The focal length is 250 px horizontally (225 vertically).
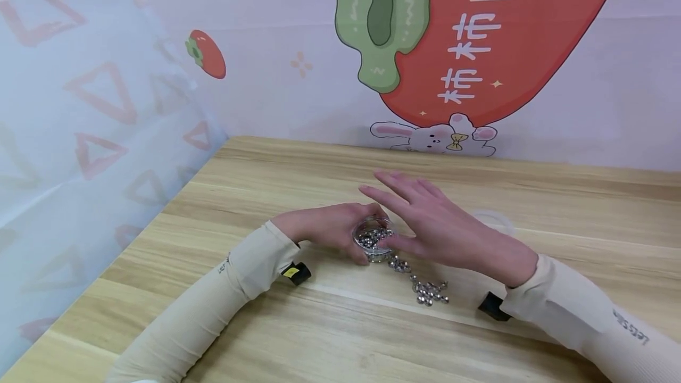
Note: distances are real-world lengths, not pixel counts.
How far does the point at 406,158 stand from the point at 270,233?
1.122 ft

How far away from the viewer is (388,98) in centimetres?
44.8

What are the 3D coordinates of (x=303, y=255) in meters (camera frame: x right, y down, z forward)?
(-0.067, 0.112, 0.391)

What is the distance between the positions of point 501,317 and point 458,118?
0.34 m

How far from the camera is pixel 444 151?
52.5 centimetres

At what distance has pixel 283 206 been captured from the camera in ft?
1.55

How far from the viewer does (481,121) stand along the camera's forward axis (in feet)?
1.45

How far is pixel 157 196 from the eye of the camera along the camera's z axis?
501 mm

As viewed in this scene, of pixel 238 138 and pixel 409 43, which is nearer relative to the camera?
pixel 409 43

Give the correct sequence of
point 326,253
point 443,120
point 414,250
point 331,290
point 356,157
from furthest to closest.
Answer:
point 356,157
point 443,120
point 326,253
point 331,290
point 414,250

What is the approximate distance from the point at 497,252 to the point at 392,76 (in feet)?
1.08

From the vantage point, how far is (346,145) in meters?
0.57

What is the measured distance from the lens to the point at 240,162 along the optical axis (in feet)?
1.82

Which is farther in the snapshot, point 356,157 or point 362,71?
point 356,157

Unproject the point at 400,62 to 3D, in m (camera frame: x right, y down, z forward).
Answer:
(0.084, -0.225, 0.395)

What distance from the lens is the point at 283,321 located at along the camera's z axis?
1.081ft

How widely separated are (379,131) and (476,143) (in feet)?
0.62

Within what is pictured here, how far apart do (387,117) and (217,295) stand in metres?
0.42

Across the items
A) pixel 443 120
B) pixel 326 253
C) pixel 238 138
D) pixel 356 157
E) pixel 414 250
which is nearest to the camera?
pixel 414 250

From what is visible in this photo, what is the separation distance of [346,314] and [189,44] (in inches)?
22.63

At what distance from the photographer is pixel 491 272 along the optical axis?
9.53 inches

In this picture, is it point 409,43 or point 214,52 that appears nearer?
point 409,43

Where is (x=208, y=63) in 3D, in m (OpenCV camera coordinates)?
(-0.267, -0.274, 0.483)
